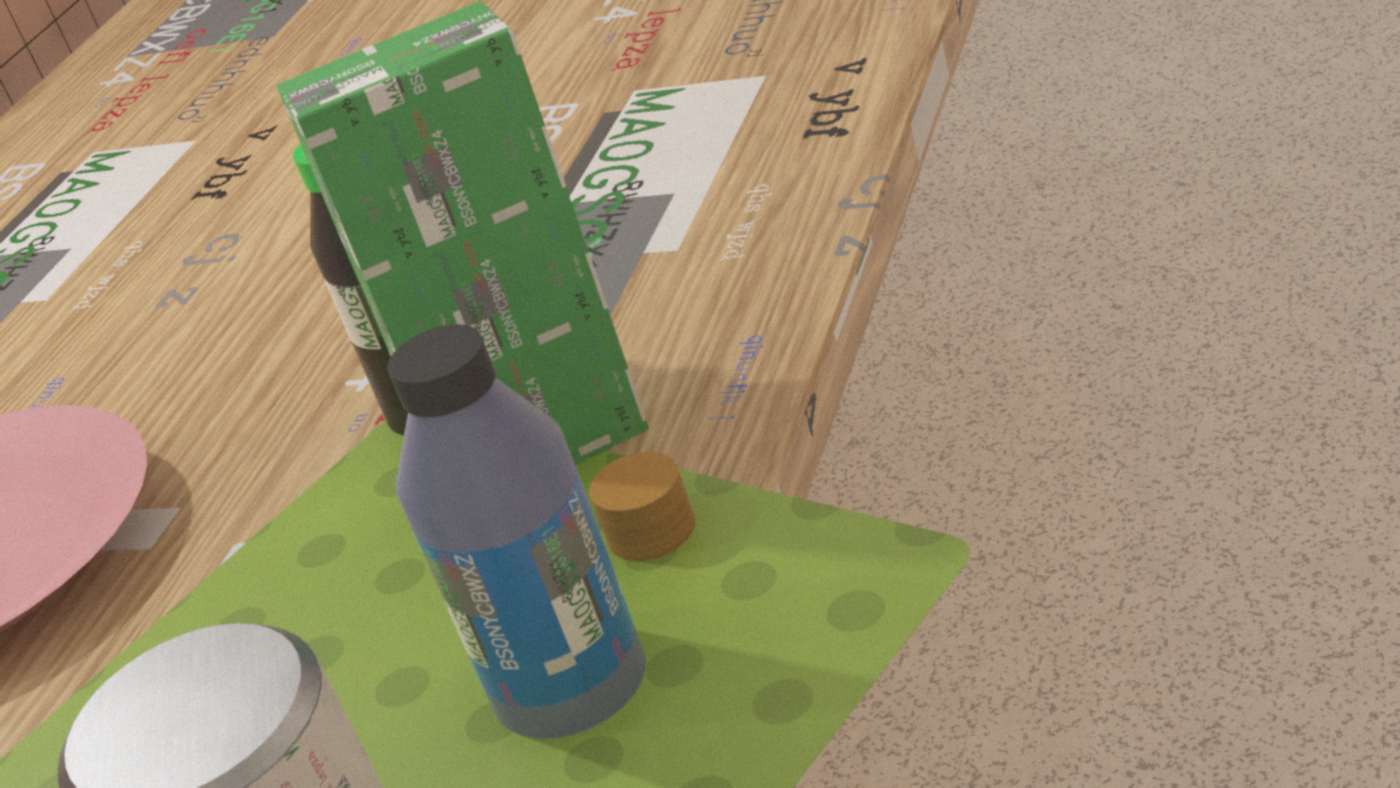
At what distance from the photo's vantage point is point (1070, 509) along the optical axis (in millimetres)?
1603

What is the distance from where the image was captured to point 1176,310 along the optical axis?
1798mm

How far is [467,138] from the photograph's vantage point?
0.663 meters

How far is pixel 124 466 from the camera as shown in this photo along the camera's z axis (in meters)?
0.797

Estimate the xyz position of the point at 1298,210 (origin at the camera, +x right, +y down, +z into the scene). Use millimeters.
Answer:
(600, -184, 1882)

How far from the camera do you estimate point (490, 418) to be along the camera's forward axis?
1.855 feet

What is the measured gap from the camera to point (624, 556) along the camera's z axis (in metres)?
0.684

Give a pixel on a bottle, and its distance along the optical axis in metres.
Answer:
(511, 541), 0.573 metres

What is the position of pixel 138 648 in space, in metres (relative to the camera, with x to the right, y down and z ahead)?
(-0.215, 0.098, 0.719)

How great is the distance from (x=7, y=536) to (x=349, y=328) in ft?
0.591

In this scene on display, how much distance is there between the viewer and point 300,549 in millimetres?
745

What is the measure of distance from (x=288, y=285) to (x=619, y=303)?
7.73 inches

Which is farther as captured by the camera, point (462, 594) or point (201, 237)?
point (201, 237)

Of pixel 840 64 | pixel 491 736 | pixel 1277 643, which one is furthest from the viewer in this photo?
pixel 1277 643

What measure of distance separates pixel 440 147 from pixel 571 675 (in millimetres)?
193

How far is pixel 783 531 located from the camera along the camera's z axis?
2.215ft

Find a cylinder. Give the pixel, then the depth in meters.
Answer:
(642,506), 0.668 meters

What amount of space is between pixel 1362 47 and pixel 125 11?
4.567 feet

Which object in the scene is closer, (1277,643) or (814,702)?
(814,702)
